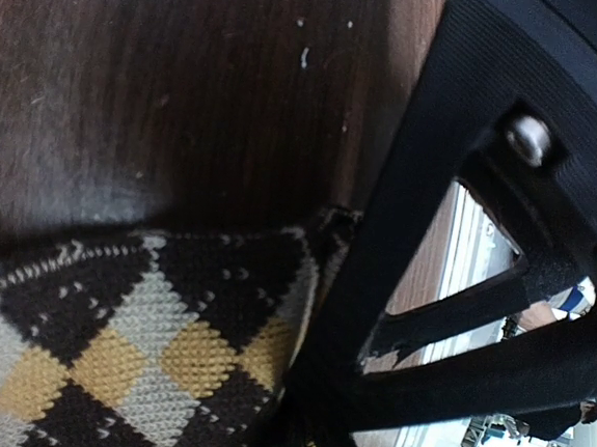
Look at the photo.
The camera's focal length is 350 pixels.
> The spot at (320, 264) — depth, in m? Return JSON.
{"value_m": 0.077}
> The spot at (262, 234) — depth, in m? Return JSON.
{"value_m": 0.070}
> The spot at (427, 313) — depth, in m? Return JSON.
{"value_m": 0.096}
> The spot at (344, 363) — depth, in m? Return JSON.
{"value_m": 0.073}
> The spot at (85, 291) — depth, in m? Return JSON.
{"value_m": 0.046}
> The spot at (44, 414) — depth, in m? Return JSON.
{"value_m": 0.040}
